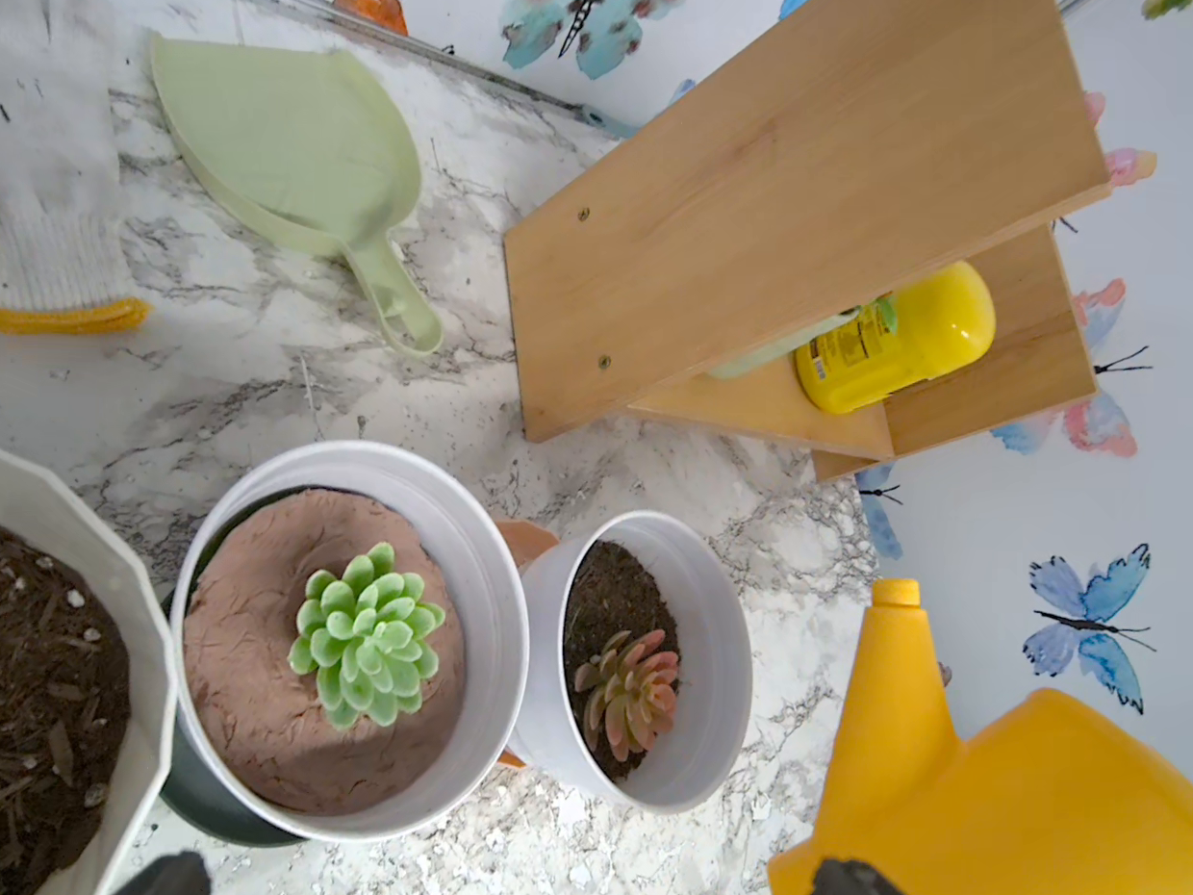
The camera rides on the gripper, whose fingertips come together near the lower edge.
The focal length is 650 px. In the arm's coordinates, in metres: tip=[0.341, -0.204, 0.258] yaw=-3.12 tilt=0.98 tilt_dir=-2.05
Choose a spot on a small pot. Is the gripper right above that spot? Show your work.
Small pot: at (708, 635)
Spot straight below the gripper: (194, 821)
Gap right in the picture ≈ 0.234 m
Gap up in the picture ≈ 0.083 m
Picture right, in the arm's axes = (cos(yaw), sin(yaw)) = (cos(-3.12), sin(-3.12)) = (-1.000, -0.022)
Picture up, in the arm's axes = (-sin(yaw), cos(yaw)) = (0.022, -1.000)
Move = gap right * picture right + gap up * picture up = 0.234 * (-1.000, -0.022) + 0.083 * (0.022, -1.000) = (-0.232, -0.088) m
Goal = tip + move = (0.341, -0.204) + (-0.232, -0.088) = (0.109, -0.292) m
Length of the move = sqrt((-0.232)^2 + (-0.088)^2) = 0.248 m
Lined up (within 0.02 m)? 0.248 >= 0.02, so no
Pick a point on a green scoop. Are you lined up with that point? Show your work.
Green scoop: at (294, 144)
Spot straight below the gripper: (194, 821)
Gap right in the picture ≈ 0.003 m
Gap up in the picture ≈ 0.346 m
Picture right, in the arm's axes = (cos(yaw), sin(yaw)) = (cos(-3.12), sin(-3.12)) = (-1.000, -0.022)
Picture up, in the arm's axes = (-sin(yaw), cos(yaw)) = (0.022, -1.000)
Move = gap right * picture right + gap up * picture up = 0.003 * (-1.000, -0.022) + 0.346 * (0.022, -1.000) = (0.005, -0.346) m
Goal = tip + move = (0.341, -0.204) + (0.005, -0.346) = (0.346, -0.550) m
Length of the move = sqrt(0.005^2 + (-0.346)^2) = 0.346 m
Lined up (within 0.02 m)? 0.346 >= 0.02, so no
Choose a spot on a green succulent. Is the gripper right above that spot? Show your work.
Green succulent: at (367, 635)
Spot straight below the gripper: (194, 821)
Gap right in the picture ≈ 0.030 m
Gap up in the picture ≈ 0.059 m
Picture right, in the arm's axes = (cos(yaw), sin(yaw)) = (cos(-3.12), sin(-3.12)) = (-1.000, -0.022)
Picture up, in the arm's axes = (-sin(yaw), cos(yaw)) = (0.022, -1.000)
Move = gap right * picture right + gap up * picture up = 0.030 * (-1.000, -0.022) + 0.059 * (0.022, -1.000) = (-0.029, -0.060) m
Goal = tip + move = (0.341, -0.204) + (-0.029, -0.060) = (0.312, -0.264) m
Length of the move = sqrt((-0.029)^2 + (-0.060)^2) = 0.067 m
Lined up (within 0.02 m)? 0.067 >= 0.02, so no
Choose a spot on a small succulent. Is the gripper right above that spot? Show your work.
Small succulent: at (626, 688)
Spot straight below the gripper: (194, 821)
Gap right in the picture ≈ 0.165 m
Gap up in the picture ≈ 0.051 m
Picture right, in the arm's axes = (cos(yaw), sin(yaw)) = (cos(-3.12), sin(-3.12)) = (-1.000, -0.022)
Picture up, in the arm's axes = (-sin(yaw), cos(yaw)) = (0.022, -1.000)
Move = gap right * picture right + gap up * picture up = 0.165 * (-1.000, -0.022) + 0.051 * (0.022, -1.000) = (-0.164, -0.055) m
Goal = tip + move = (0.341, -0.204) + (-0.164, -0.055) = (0.177, -0.259) m
Length of the move = sqrt((-0.164)^2 + (-0.055)^2) = 0.173 m
Lined up (within 0.02 m)? 0.173 >= 0.02, so no
